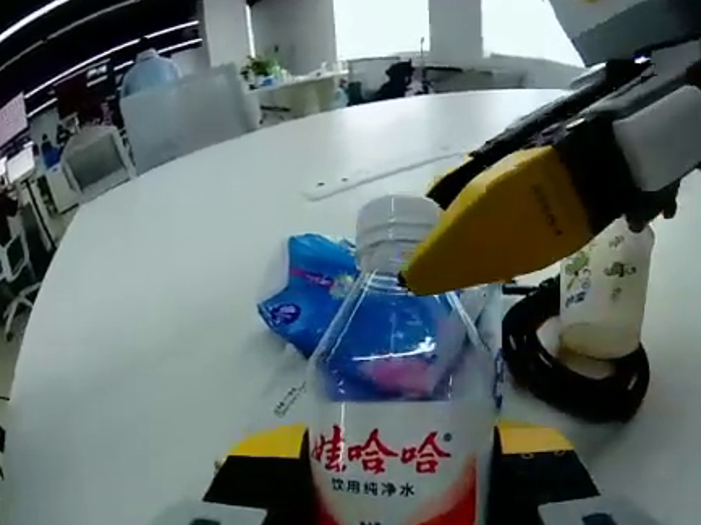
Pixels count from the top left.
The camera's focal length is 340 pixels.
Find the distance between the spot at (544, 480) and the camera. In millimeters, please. 59 millimeters from the camera.
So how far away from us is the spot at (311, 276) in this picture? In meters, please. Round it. Depth: 0.24 meters.
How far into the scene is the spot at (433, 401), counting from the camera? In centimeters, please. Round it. It's 7 centimeters away.
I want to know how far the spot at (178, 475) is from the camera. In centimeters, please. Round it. I'd estimate 15 centimeters.
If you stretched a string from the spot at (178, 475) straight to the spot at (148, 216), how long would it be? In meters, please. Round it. 0.46 meters
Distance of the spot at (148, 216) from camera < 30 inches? yep
